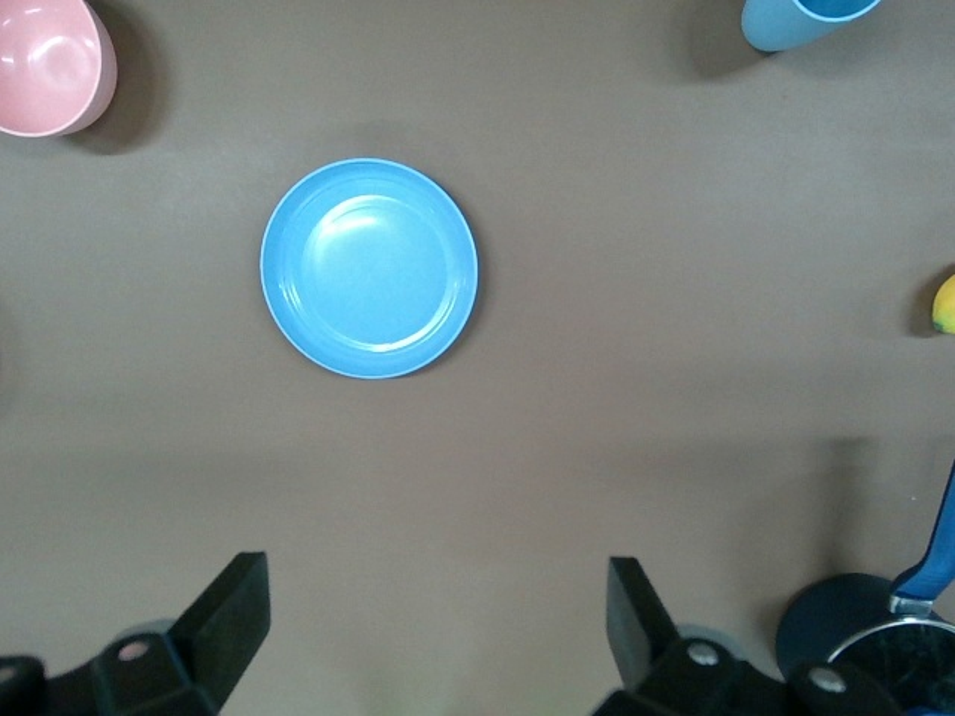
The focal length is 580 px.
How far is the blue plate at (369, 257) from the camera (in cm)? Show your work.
True size ≈ 20.1 cm
Edge pixels: (369, 158), (369, 378)
Apparent size = 378 − 158 = 220 px
Depth = focal length × true size ÷ apparent size = 580 × 20.1 ÷ 220 = 53.0 cm
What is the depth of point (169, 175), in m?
0.54
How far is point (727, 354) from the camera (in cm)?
55.3
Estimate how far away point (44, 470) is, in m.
0.60
